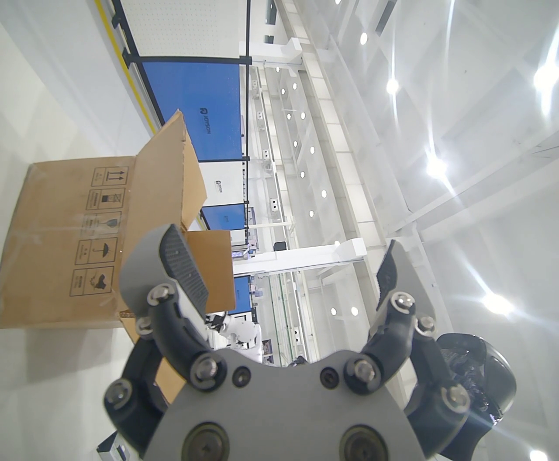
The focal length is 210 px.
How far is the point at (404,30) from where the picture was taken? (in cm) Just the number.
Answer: 412.5
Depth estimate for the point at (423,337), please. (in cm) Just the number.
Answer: 7.6
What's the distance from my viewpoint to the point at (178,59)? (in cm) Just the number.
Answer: 186.8
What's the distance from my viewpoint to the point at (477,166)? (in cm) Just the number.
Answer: 339.8
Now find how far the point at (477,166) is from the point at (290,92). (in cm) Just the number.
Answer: 745.1
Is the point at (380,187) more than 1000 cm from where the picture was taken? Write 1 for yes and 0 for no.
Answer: 0
